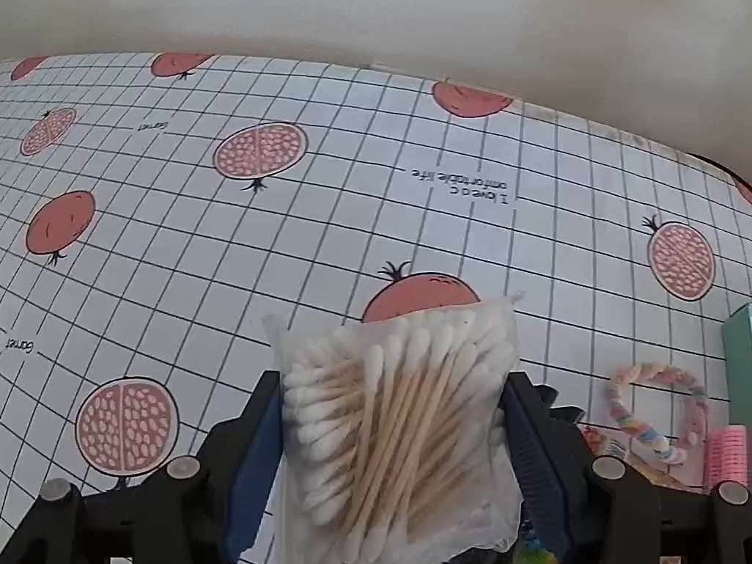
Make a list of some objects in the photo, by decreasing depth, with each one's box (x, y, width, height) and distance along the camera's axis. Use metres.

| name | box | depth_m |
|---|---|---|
| pastel braided hair tie | [607, 362, 99, 104] | 0.229 |
| pink hair roller | [704, 425, 44, 67] | 0.187 |

